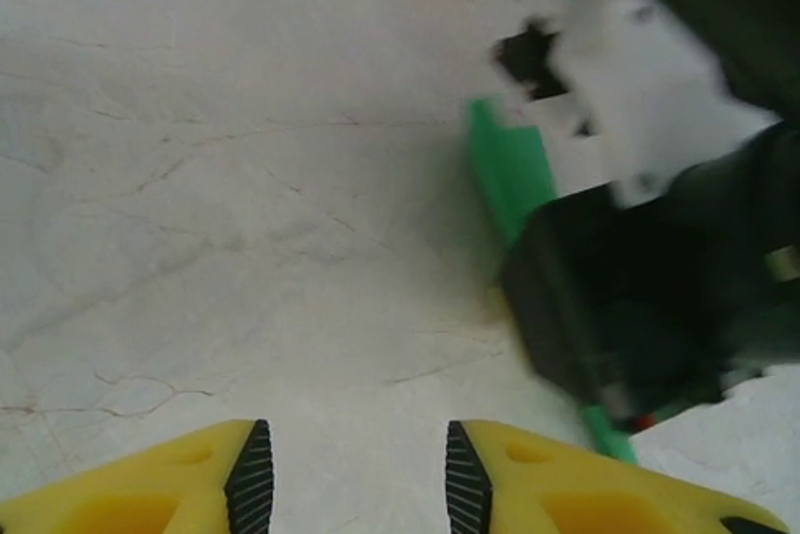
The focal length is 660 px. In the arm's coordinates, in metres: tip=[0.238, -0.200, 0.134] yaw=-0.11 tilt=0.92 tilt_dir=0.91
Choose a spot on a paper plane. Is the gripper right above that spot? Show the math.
Paper plane: pixel (508, 162)
Going straight down, the gripper lands at: (120, 429)
Error right in the image ≈ 0.142 m
Error up in the image ≈ 0.103 m
Image right, in the arm's axes = (cos(yaw), sin(yaw)) = (cos(-0.11), sin(-0.11)) = (0.994, -0.110)
Image up, in the arm's axes = (-sin(yaw), cos(yaw)) = (0.110, 0.994)
Move = error right * image right + error up * image up = 0.142 * (0.994, -0.110) + 0.103 * (0.110, 0.994) = (0.152, 0.087) m
New position = tip + move = (0.238, -0.200) + (0.152, 0.087) = (0.390, -0.113) m
Length of the move = sqrt(0.152^2 + 0.087^2) = 0.175 m
Lined up (within 0.02 m)? 0.175 >= 0.02, so no
